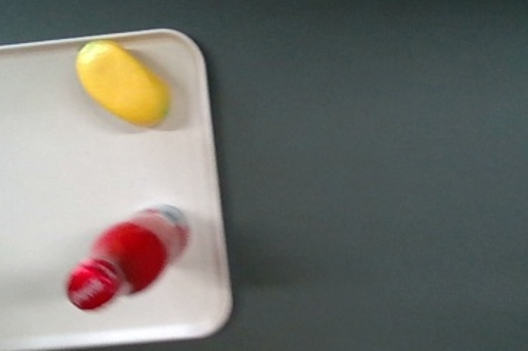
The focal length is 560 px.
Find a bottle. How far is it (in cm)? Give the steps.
Position in the image: (135, 249)
Opposite edges: (111, 228), (143, 288)
Apparent size = √((143 − 111)² + (288 − 228)²) = 68 px
True size ≈ 4.8 cm
Distance from the camera = focal length × true size / apparent size = 560 × 4.8 / 68 = 39.5 cm
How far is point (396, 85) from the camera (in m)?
0.470
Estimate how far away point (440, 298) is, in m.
0.494
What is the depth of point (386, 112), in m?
0.473
